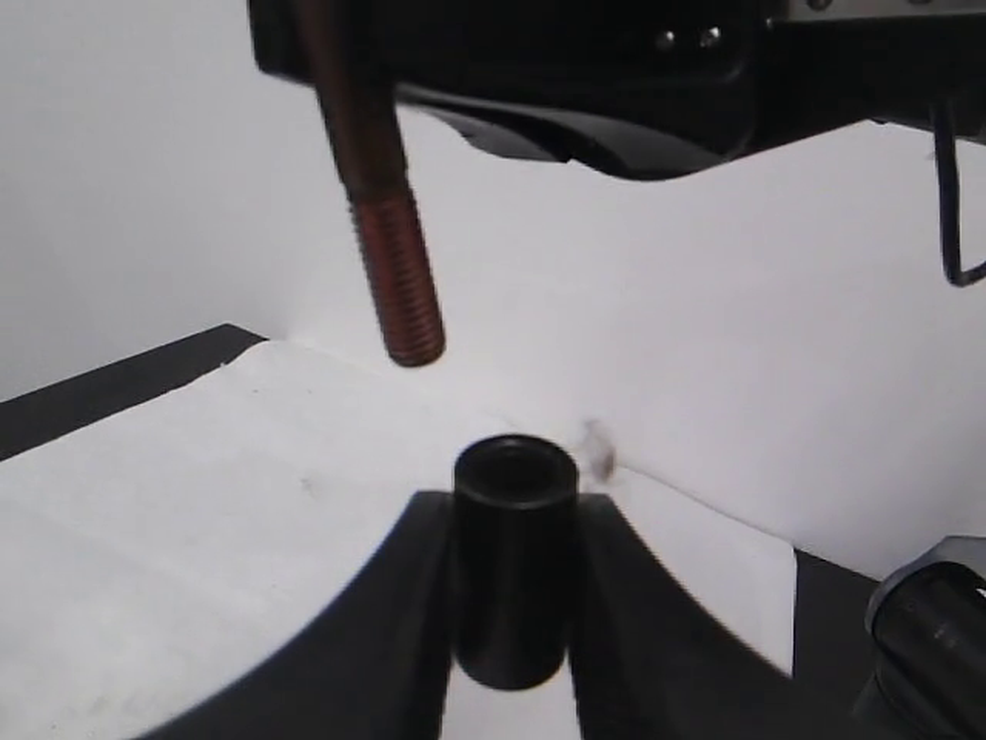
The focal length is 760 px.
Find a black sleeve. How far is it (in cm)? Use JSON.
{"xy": [516, 563], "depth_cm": 10.1}
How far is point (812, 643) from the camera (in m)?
0.605
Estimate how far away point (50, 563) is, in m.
0.496
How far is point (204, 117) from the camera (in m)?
0.801
